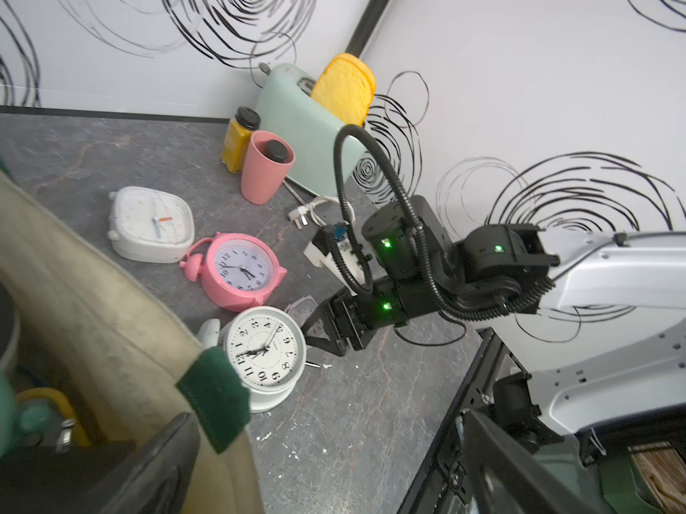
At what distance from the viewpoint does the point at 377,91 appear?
2.520 feet

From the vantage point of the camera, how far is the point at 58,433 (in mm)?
132

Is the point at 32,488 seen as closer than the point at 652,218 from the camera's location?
Yes

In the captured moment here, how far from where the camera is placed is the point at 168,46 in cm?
49.3

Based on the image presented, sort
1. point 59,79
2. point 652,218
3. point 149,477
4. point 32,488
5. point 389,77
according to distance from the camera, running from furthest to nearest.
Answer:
point 389,77, point 652,218, point 59,79, point 32,488, point 149,477

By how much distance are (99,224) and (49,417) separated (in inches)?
12.00

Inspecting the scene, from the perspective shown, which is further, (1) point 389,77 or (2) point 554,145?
(1) point 389,77

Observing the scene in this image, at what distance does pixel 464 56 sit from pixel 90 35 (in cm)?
68.0

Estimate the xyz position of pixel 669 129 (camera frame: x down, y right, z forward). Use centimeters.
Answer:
(-19.4, 53.0, 49.1)

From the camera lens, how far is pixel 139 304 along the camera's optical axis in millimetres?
131

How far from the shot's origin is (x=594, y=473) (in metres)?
0.632

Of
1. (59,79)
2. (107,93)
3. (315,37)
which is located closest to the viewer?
(59,79)

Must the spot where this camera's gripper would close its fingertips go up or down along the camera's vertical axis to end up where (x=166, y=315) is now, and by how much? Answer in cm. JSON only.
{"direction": "up", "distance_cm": 2.5}

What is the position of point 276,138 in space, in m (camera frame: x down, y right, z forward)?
(-0.198, -0.119, 0.509)

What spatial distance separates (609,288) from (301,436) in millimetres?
351

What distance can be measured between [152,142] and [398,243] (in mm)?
469

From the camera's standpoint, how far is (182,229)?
385 millimetres

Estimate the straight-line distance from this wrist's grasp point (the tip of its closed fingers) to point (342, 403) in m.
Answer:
0.347

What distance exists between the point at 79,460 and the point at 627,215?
0.780m

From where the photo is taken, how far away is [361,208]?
2.400ft

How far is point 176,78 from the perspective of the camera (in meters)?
0.536

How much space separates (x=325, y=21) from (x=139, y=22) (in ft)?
1.274

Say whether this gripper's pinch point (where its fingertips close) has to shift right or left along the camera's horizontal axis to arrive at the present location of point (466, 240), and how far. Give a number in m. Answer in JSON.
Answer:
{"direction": "right", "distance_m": 0.126}

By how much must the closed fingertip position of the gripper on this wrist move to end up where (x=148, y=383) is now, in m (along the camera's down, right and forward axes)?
(0.012, -0.100, 0.053)

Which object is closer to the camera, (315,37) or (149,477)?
(149,477)

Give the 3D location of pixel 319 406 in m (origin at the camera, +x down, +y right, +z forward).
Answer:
(0.191, -0.032, 0.389)

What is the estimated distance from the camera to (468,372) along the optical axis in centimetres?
59.9
